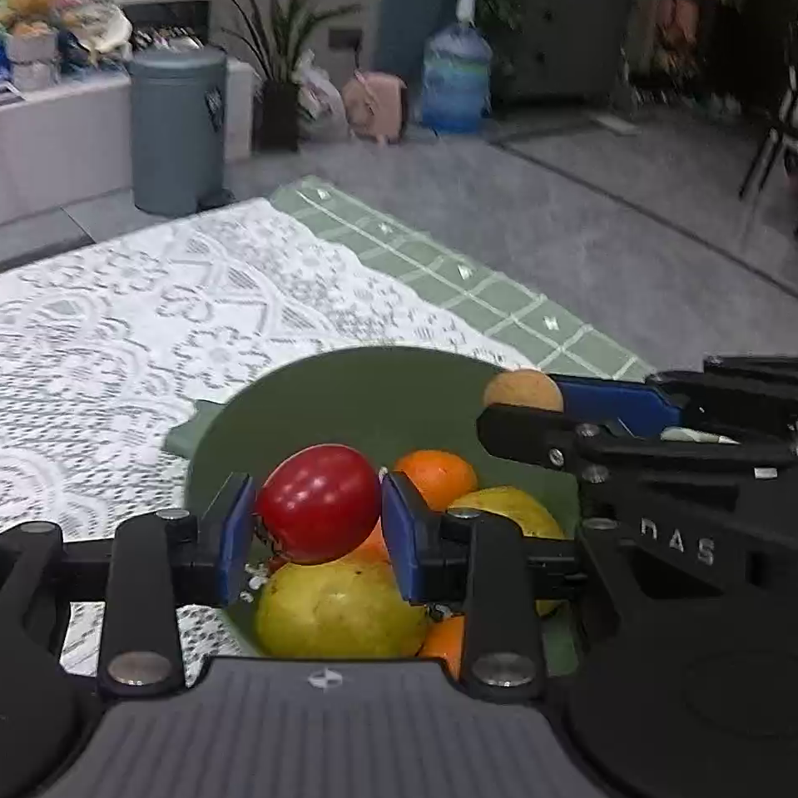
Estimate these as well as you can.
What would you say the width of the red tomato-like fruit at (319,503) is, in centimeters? Approximately 3.0 centimeters.
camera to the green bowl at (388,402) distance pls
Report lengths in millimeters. That's 329 millimeters.
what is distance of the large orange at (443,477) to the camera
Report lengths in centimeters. 30.0 centimeters or so.
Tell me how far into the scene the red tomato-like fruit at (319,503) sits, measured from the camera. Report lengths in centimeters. 14.4 centimeters or so.
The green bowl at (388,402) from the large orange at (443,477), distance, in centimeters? Roughly 5.2 centimeters.
